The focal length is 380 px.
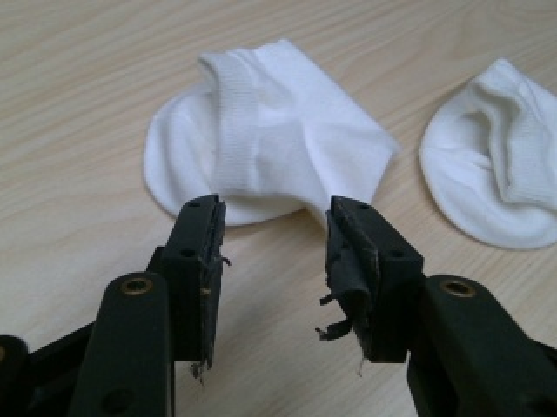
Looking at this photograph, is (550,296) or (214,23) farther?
(214,23)

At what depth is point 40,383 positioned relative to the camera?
2.22 inches

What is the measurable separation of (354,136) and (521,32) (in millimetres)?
186

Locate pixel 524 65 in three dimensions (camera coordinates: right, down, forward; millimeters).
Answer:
(149, -87, 243)

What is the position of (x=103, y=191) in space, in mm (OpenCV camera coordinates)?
(-68, -6, 142)

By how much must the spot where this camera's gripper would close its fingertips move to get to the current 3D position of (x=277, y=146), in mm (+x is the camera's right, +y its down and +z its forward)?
(0, -31, 29)

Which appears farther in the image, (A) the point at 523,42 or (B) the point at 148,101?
(A) the point at 523,42

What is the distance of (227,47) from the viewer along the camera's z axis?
201mm

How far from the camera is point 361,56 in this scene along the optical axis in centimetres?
21.8

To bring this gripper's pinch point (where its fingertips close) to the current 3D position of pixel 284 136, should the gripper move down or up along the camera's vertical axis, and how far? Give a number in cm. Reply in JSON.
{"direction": "up", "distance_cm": 3.6}

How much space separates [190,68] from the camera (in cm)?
18.7

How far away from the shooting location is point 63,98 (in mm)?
162

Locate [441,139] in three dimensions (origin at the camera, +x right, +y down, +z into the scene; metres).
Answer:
(0.077, -0.033, 0.187)

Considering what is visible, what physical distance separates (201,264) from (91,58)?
156mm

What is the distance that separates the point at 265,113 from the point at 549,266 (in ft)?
0.436

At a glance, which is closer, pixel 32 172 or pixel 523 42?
pixel 32 172

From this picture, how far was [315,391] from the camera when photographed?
12.1cm

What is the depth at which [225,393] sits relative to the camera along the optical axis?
11.5 cm

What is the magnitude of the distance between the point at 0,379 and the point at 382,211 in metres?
0.143

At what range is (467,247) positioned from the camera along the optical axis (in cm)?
16.3

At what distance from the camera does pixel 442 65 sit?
22.8 centimetres

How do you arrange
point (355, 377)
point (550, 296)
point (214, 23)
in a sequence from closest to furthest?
point (355, 377), point (550, 296), point (214, 23)

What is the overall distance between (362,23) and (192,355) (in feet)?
0.742

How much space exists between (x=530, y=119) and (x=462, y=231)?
2.42 inches

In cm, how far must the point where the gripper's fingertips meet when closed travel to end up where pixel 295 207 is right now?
3.5

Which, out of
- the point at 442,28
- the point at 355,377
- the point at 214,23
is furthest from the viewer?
the point at 442,28

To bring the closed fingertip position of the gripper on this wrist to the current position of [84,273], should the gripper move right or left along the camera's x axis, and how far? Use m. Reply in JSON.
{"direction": "left", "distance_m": 0.066}
